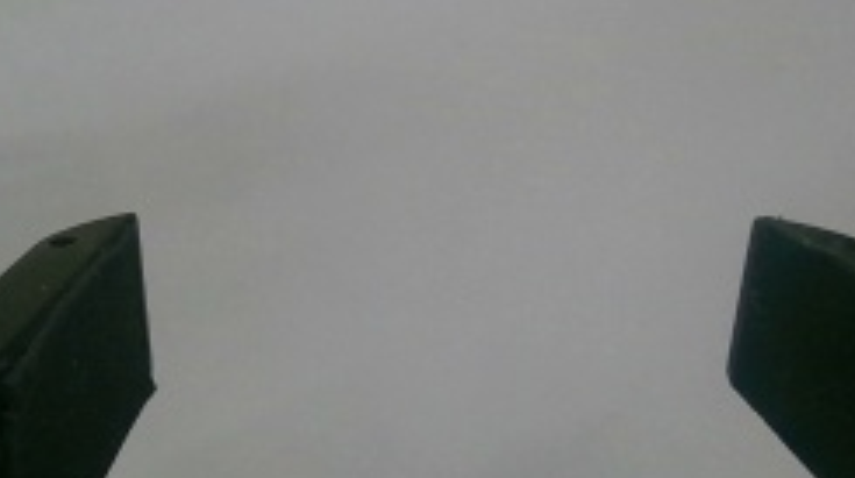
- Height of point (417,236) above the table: 0.0in
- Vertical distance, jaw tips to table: 4.5in
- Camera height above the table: 8.4in
